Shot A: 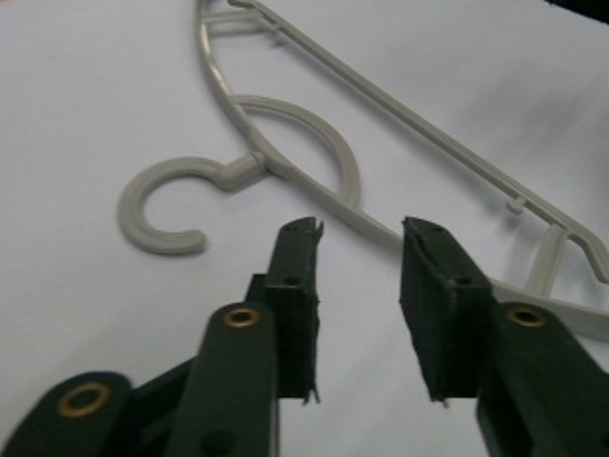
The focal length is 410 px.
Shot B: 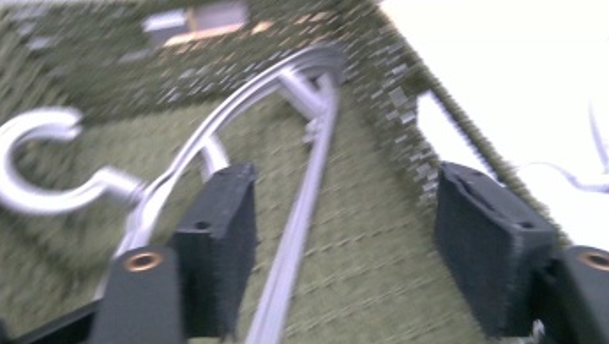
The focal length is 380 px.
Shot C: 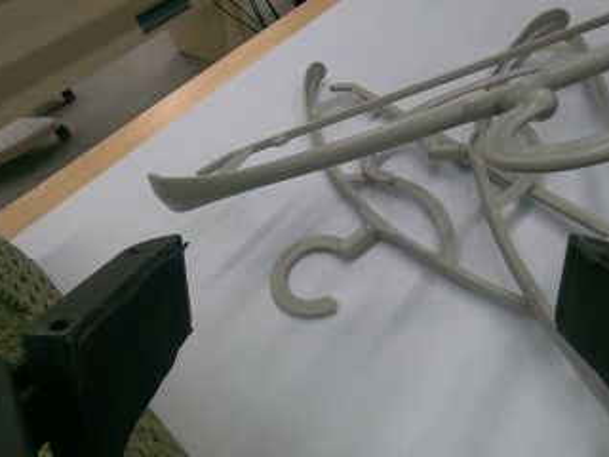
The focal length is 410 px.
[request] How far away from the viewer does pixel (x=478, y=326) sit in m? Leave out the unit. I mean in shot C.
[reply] 0.237
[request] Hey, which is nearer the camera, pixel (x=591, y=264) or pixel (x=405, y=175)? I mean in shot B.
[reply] pixel (x=591, y=264)
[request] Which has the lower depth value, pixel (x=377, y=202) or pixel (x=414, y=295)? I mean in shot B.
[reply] pixel (x=414, y=295)
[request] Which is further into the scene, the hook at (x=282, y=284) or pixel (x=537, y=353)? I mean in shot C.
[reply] hook at (x=282, y=284)
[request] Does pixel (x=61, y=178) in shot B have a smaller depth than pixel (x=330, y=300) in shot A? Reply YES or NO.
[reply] NO.
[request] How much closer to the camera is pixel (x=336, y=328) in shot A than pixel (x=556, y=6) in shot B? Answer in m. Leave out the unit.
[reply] 0.293
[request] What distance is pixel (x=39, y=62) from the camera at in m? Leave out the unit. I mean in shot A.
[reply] 0.301
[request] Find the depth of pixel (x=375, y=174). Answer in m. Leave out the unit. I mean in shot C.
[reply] 0.321
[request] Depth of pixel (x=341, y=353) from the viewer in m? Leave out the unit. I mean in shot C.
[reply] 0.247
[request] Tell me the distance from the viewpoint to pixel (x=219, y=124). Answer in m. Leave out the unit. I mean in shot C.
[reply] 0.442
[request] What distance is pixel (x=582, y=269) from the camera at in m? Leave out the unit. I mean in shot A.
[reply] 0.222
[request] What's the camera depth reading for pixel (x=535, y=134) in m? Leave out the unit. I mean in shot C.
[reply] 0.301
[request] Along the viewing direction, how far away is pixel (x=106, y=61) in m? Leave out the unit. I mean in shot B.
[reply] 0.312
